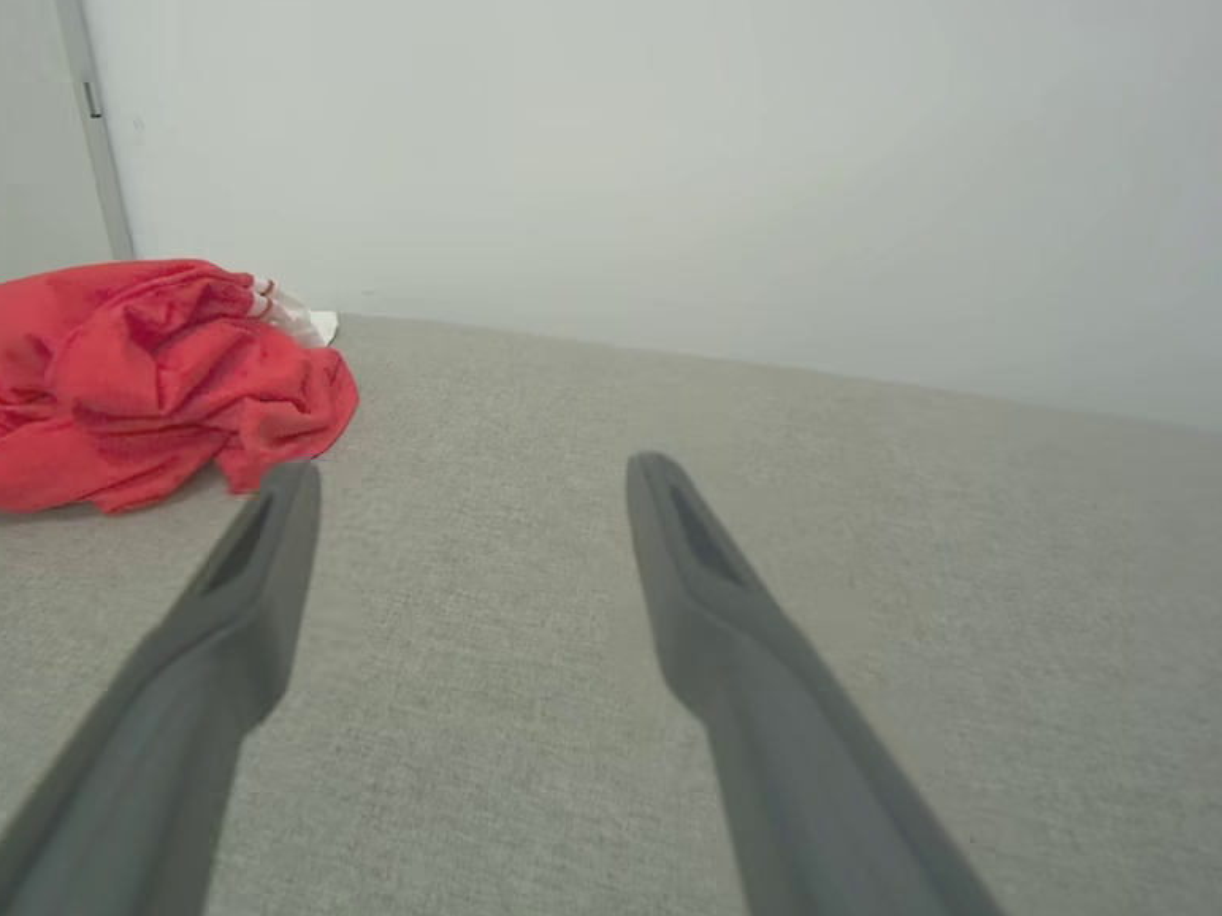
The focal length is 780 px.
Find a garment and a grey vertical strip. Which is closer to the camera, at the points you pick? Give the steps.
Garment: at (143, 376), depth ≈ 31.0 cm
Grey vertical strip: at (102, 170), depth ≈ 77.6 cm
Compare the depths: 31.0 < 77.6
Closer: garment
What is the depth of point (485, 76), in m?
0.657
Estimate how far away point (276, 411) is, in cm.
34.6
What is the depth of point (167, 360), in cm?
33.5
